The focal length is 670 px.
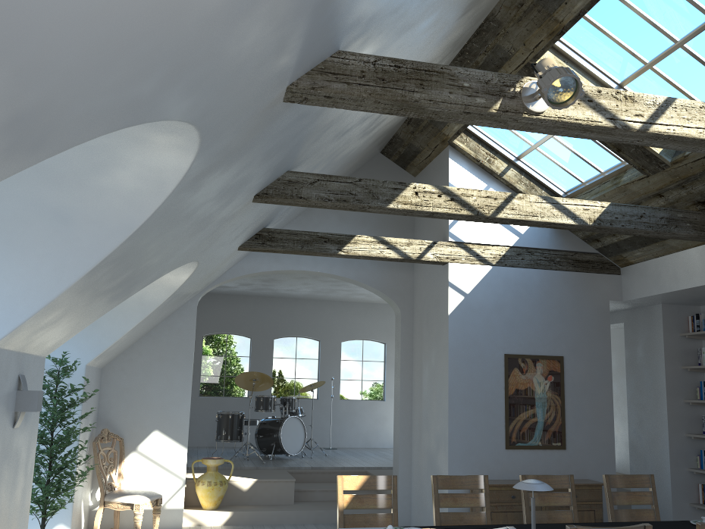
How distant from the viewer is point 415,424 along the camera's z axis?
834 centimetres

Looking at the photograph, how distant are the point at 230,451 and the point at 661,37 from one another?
961 centimetres

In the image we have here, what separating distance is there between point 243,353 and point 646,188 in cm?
884

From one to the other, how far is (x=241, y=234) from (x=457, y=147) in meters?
2.85

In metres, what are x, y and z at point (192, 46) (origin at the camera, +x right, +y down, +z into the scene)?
(-0.52, -0.70, 2.19)

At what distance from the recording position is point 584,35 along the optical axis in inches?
225

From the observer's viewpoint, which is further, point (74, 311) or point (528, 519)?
point (528, 519)

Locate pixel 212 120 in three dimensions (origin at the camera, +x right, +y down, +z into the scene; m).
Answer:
(-0.61, -0.63, 2.97)

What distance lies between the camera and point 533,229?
7.92 meters

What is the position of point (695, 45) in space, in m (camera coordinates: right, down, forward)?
(2.64, -1.69, 5.17)

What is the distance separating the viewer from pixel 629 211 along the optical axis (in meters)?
5.96

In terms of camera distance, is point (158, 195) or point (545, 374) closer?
point (158, 195)

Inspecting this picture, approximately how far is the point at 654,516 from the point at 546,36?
4.03 metres

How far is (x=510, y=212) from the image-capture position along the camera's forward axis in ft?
18.7

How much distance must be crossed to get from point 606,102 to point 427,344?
15.7ft

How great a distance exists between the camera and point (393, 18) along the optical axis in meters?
3.64

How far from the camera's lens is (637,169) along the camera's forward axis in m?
6.34

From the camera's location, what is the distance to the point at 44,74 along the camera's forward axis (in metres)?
1.72

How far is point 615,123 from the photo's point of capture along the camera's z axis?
12.2ft

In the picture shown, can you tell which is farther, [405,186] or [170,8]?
[405,186]

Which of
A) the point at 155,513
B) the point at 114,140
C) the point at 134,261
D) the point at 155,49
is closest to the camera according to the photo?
the point at 155,49

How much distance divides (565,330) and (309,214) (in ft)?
11.3

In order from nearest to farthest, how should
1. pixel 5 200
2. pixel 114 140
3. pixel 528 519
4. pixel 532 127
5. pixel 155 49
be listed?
pixel 155 49 → pixel 114 140 → pixel 5 200 → pixel 532 127 → pixel 528 519
